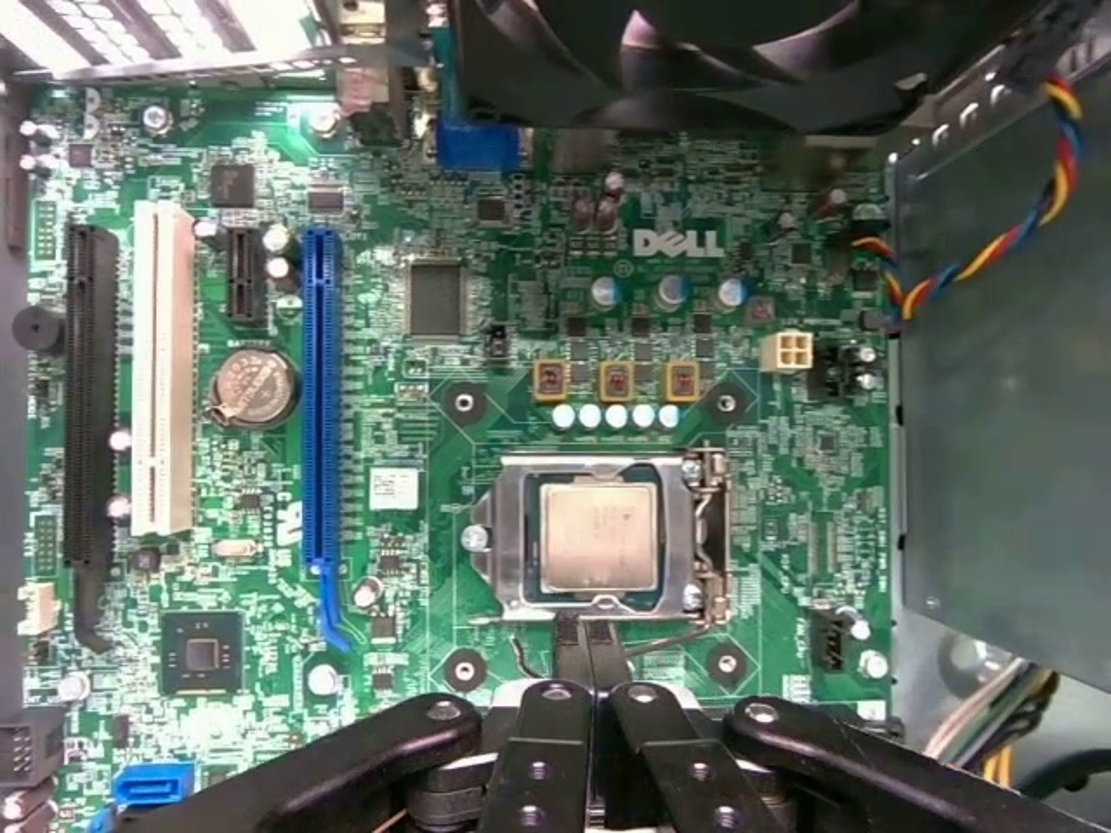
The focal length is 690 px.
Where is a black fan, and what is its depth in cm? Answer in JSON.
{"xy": [627, 65], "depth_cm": 14.3}
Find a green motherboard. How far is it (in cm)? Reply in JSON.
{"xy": [514, 328], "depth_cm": 19.6}
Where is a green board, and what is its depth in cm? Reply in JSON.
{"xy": [808, 459], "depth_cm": 20.1}
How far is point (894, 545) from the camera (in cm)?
21.1
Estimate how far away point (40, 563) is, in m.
0.185
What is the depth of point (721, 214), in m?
0.201
